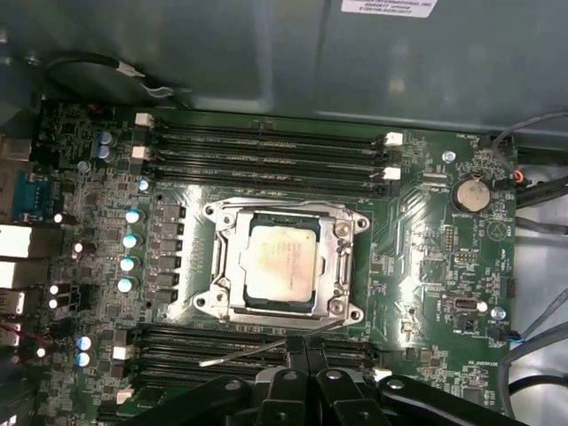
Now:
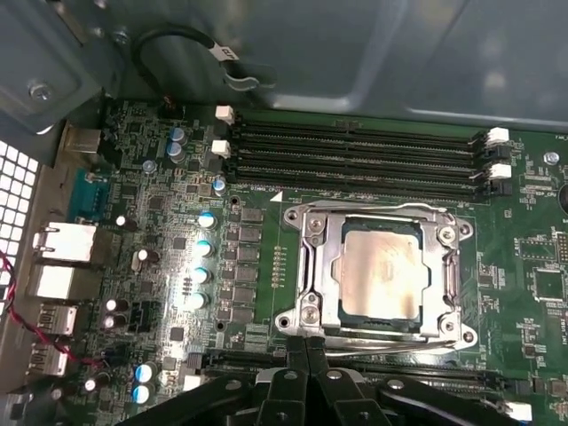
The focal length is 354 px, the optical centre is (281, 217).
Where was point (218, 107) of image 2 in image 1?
[137, 115]
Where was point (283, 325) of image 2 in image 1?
[200, 304]
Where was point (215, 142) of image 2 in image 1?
[135, 148]
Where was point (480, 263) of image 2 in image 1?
[373, 252]
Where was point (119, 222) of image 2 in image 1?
[56, 219]
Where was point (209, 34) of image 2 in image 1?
[114, 55]
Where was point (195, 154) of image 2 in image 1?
[125, 154]
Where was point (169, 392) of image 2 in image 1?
[108, 357]
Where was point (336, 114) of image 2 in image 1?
[253, 115]
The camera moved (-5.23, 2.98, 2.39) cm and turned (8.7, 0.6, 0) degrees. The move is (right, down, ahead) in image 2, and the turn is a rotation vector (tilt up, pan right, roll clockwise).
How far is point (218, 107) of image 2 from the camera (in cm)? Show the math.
Same point in image 1: (137, 115)
Lens distortion: small
Without the rotation = (137, 115) rotated by (-8.7, -0.6, 0) degrees = (137, 171)
Shift in x = 137 - 218 = -81 px
Pixels from centre = 137 - 281 = -144 px
Depth = (focal length * move right - pixels from centre * move ahead) / shift = (354 * (-5.23) - (-144) * 2.39) / (-81) = (-1851.42 - (-344.16)) / (-81) = -1507.26 / (-81) = 18.6 cm
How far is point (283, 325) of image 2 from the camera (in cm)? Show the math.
Same point in image 1: (200, 304)
Lens distortion: small
Without the rotation = (200, 304) rotated by (-8.7, -0.6, 0) degrees = (192, 364)
Shift in x = 192 - 283 = -91 px
Pixels from centre = 192 - 281 = -89 px
Depth = (focal length * move right - pixels from centre * move ahead) / shift = (354 * (-5.23) - (-89) * 2.39) / (-91) = (-1851.42 - (-212.71)) / (-91) = -1638.71 / (-91) = 18.0 cm
